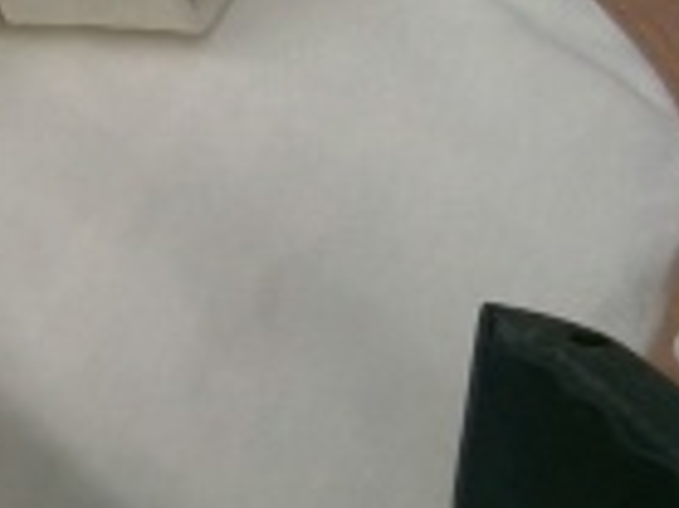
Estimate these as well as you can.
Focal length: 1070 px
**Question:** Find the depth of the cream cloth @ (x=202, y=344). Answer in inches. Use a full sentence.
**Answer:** Along the camera's viewing axis, the cream cloth @ (x=202, y=344) is 6.7 in out.

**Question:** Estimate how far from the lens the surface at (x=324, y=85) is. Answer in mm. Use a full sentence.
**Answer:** The distance between the lens and the surface at (x=324, y=85) is 204 mm.

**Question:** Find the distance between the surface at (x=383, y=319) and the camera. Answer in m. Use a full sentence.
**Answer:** The depth of the surface at (x=383, y=319) is 0.176 m.

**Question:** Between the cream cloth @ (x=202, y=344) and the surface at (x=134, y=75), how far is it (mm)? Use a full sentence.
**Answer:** A string stretched from the surface at (x=134, y=75) to the cream cloth @ (x=202, y=344) would measure 61 mm.

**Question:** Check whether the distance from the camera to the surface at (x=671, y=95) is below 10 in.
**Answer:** yes

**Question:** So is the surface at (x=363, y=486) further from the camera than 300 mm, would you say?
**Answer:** no

